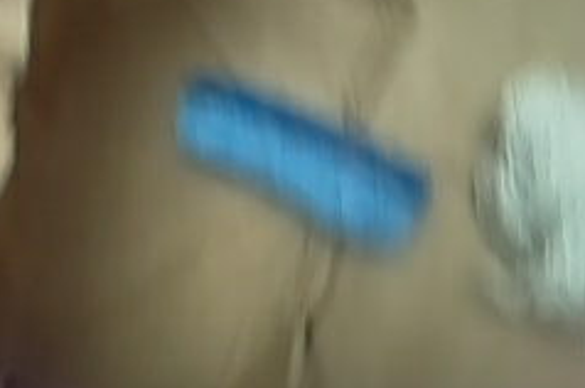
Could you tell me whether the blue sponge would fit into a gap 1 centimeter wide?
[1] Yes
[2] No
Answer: 2
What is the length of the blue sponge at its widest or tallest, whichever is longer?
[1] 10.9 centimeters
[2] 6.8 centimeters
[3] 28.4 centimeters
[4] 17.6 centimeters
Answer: 2
